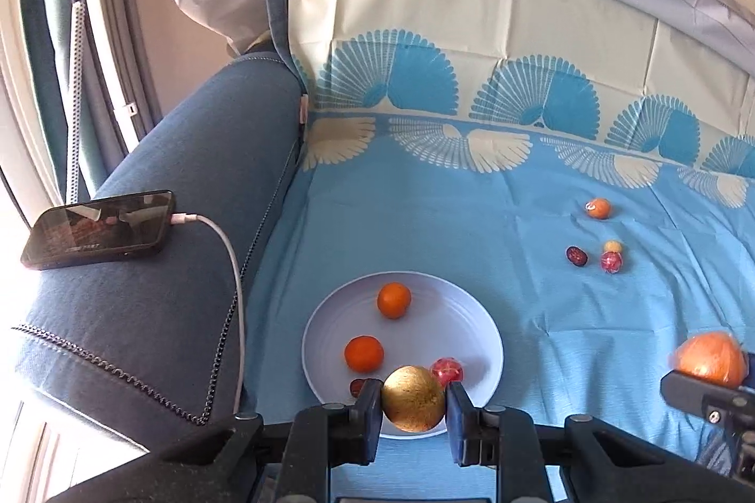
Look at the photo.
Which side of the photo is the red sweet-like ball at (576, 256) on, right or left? right
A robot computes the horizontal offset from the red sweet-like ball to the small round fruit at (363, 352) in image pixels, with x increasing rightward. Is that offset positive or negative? negative
